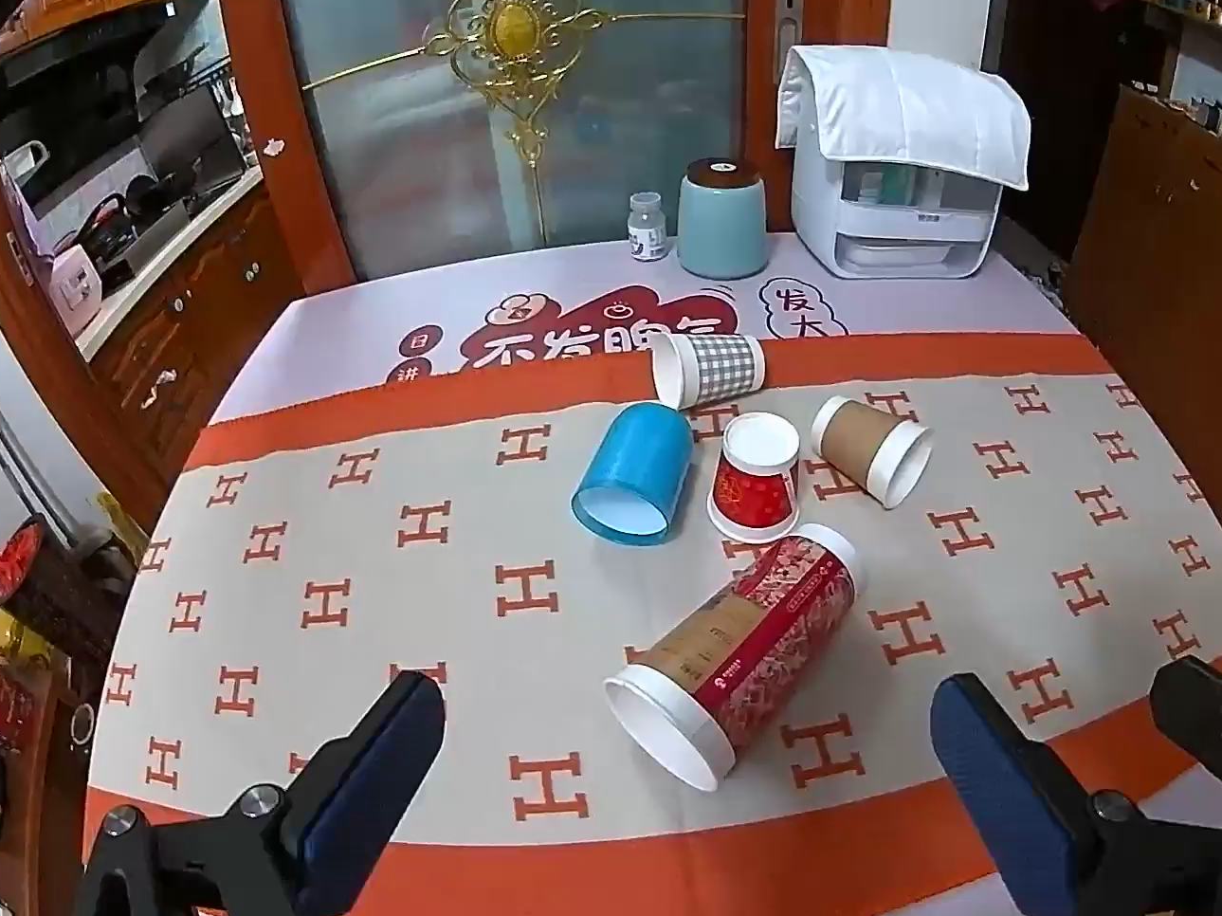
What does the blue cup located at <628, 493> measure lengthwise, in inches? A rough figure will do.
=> 4 in.
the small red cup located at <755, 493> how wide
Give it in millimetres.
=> 60 mm.
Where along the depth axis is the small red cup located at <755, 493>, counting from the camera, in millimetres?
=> 416 mm.
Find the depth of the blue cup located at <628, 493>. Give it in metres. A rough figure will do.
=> 0.41 m.
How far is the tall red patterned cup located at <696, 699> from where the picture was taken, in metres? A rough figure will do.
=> 0.29 m.
